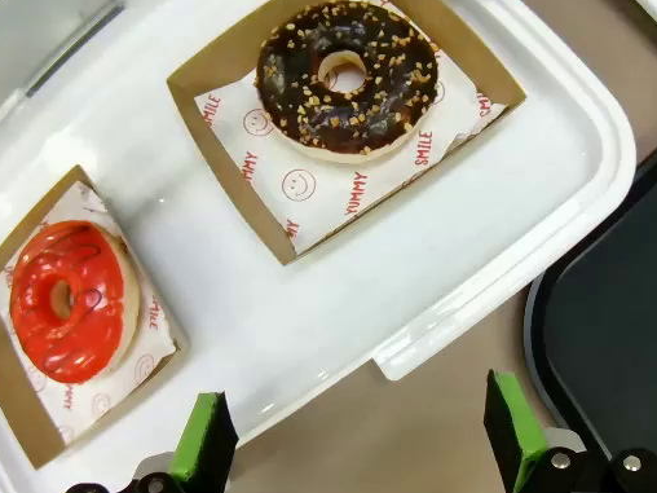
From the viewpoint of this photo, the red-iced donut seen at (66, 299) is 24.3 centimetres away.
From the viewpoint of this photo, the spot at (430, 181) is 24.0 centimetres away.
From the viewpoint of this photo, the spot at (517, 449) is 10.0 centimetres away.
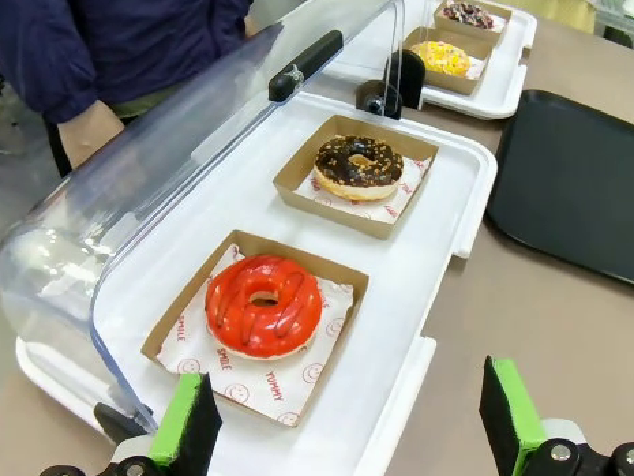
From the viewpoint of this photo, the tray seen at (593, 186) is 54.7 centimetres away.
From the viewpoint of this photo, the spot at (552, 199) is 52.7 centimetres away.
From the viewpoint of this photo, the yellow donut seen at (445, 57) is 68.9 centimetres away.
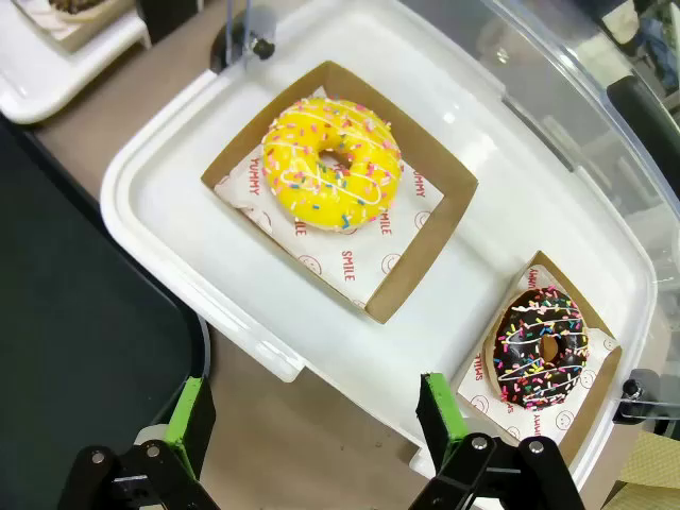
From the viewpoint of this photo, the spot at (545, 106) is 29.5 centimetres away.
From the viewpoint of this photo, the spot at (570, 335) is 25.0 centimetres away.
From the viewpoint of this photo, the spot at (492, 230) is 29.6 centimetres away.
